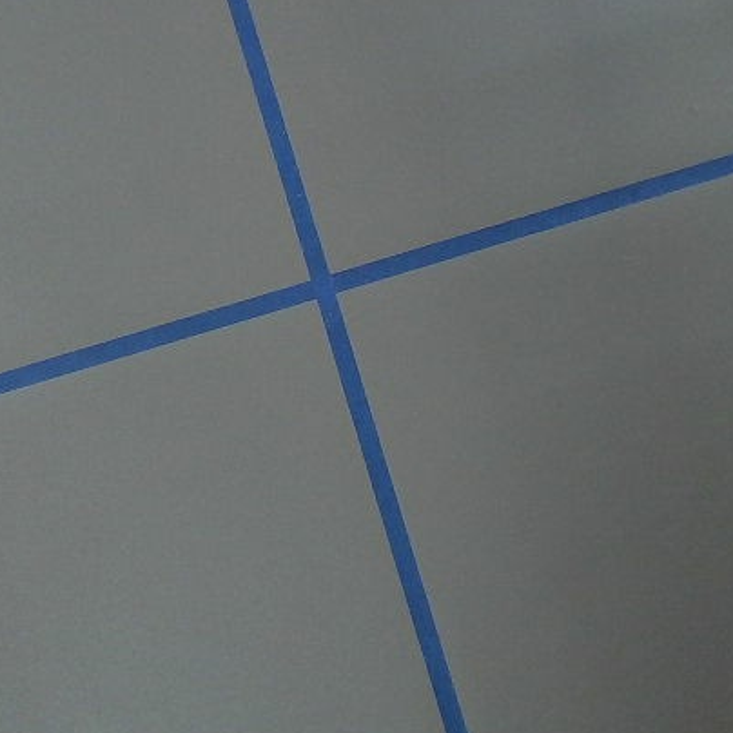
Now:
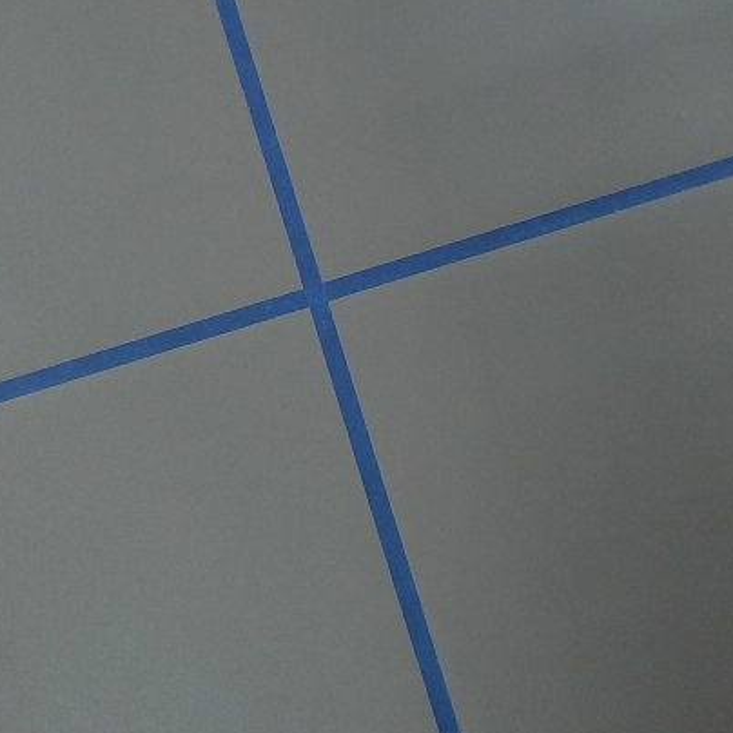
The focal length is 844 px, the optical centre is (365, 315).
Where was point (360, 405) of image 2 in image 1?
[367, 398]
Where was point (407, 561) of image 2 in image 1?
[413, 556]
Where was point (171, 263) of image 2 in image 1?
[177, 254]
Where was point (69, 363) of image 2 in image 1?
[74, 354]
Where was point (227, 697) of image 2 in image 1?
[232, 691]
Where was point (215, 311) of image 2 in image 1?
[221, 302]
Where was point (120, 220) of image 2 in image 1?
[126, 210]
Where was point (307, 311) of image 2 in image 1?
[314, 303]
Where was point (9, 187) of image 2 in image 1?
[14, 176]
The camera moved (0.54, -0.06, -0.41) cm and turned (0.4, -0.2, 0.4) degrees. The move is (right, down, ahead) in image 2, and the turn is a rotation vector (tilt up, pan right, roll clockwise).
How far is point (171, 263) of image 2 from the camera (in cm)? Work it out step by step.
Match in image 1: (177, 254)
Lens distortion: small
Without the rotation = (177, 254) rotated by (-0.4, 0.2, -0.4) degrees = (180, 261)
Shift in x = 180 - 171 = 9 px, too small to triangulate
Estimated depth ≈ 43.7 cm
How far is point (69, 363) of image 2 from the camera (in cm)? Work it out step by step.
Match in image 1: (74, 354)
Lens distortion: small
Without the rotation = (74, 354) rotated by (-0.4, 0.2, -0.4) degrees = (77, 362)
Shift in x = 77 - 69 = 8 px, too small to triangulate
Estimated depth ≈ 43.4 cm
